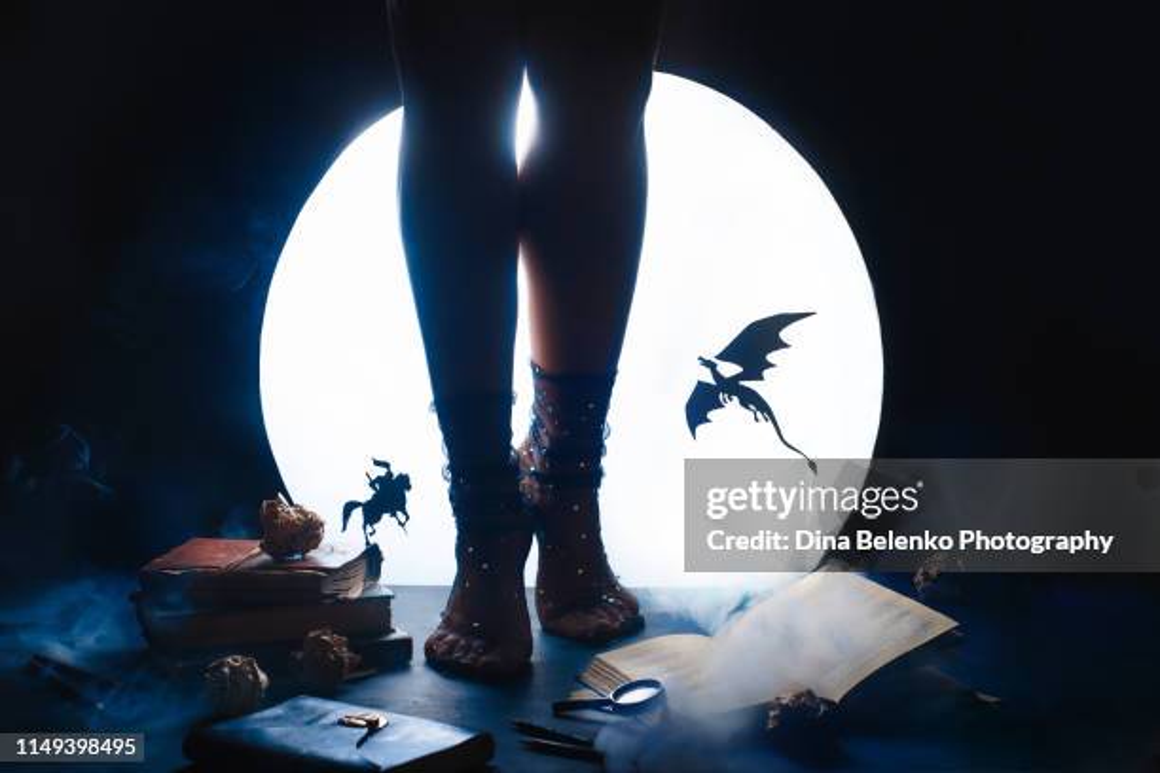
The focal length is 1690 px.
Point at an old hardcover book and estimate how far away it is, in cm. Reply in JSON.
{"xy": [779, 648], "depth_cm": 130.6}
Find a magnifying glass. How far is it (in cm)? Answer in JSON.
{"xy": [618, 700], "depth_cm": 127.9}
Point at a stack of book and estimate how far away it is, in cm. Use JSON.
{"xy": [260, 597], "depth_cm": 141.6}
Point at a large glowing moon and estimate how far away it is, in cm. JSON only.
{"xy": [683, 313], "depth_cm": 167.2}
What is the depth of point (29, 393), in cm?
181.3
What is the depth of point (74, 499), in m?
1.788
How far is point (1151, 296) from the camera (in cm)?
186.5
